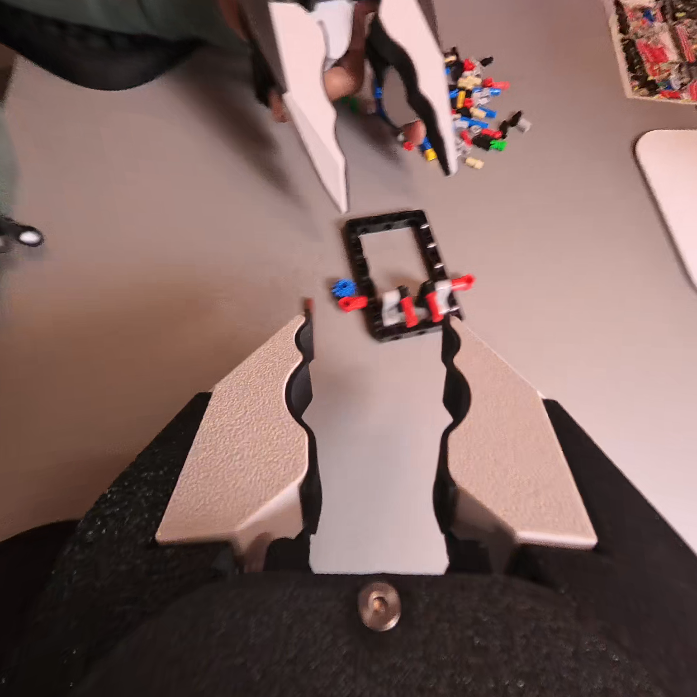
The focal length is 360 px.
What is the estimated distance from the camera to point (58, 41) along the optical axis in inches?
11.39

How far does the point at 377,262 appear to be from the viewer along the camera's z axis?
0.242 m

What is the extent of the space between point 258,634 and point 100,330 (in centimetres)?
22.8

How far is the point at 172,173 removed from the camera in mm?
270

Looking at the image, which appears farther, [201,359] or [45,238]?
[45,238]

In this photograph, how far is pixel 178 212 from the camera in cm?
25.8

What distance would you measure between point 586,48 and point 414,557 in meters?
0.453

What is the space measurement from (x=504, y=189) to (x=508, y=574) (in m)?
0.271

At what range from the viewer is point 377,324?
217 mm

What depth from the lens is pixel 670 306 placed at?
0.743 ft

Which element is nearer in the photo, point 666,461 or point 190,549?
point 190,549

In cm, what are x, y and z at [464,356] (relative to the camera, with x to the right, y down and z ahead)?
(3.5, 0.3, 10.4)

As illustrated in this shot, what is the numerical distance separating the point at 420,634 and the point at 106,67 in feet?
1.278

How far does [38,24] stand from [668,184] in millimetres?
488

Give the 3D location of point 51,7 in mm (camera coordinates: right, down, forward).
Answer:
(-205, -239, 279)

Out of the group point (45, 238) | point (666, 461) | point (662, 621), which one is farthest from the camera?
point (45, 238)

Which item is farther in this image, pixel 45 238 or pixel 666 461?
pixel 45 238

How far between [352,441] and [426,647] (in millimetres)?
158

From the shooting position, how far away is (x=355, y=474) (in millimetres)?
195

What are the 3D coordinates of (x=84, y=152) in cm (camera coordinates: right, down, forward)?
(-18.2, -13.7, 27.6)

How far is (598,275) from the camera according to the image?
236 millimetres

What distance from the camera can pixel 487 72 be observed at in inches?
12.19

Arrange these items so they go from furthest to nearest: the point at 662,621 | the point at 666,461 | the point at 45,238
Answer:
the point at 45,238
the point at 666,461
the point at 662,621
